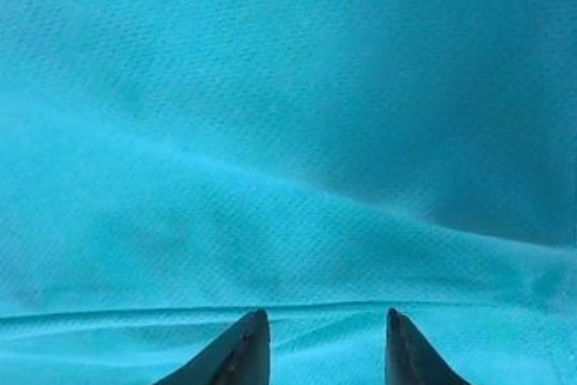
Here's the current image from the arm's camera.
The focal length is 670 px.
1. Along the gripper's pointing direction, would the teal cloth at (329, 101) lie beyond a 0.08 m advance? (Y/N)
N
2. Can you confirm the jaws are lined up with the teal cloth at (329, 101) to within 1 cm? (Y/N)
N
